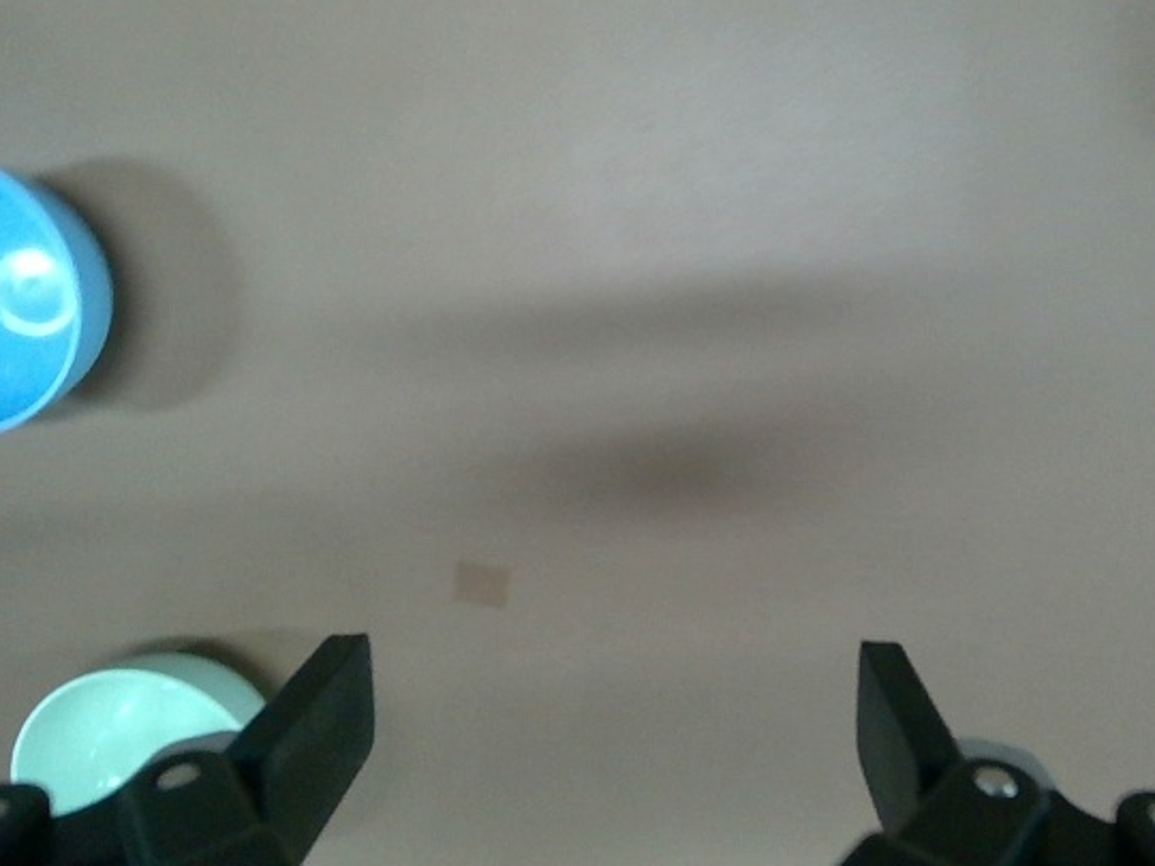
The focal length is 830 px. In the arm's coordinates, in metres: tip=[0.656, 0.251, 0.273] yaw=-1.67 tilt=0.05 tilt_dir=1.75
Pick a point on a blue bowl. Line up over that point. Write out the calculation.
Blue bowl: pixel (41, 330)
Going straight down, the gripper lands at: (677, 402)
Error right in the image ≈ -0.334 m
Error up in the image ≈ 0.042 m
Image right, in the arm's axes = (cos(yaw), sin(yaw)) = (cos(-1.67), sin(-1.67)) = (-0.099, -0.995)
Image up, in the arm's axes = (-sin(yaw), cos(yaw)) = (0.995, -0.099)
Move = error right * image right + error up * image up = -0.334 * (-0.099, -0.995) + 0.042 * (0.995, -0.099) = (0.075, 0.328) m
Goal = tip + move = (0.656, 0.251) + (0.075, 0.328) = (0.731, 0.579) m
Length of the move = sqrt(0.075^2 + 0.328^2) = 0.336 m
Lined up already (within 0.02 m)? 0.336 >= 0.02, so no
